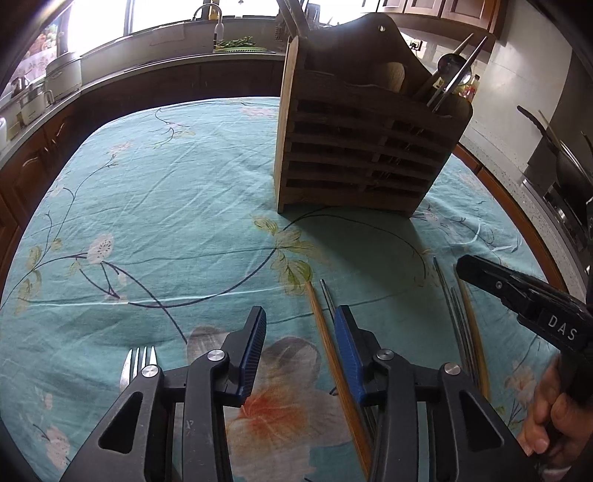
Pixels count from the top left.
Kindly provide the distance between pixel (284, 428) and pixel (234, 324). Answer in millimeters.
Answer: ~76 mm
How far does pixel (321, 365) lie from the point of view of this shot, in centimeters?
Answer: ~14.0 cm
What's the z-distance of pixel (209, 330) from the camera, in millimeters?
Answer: ~141 mm
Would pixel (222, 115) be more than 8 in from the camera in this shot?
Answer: Yes
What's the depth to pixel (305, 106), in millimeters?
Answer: ~133 mm
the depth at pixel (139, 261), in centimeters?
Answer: ~15.8 cm
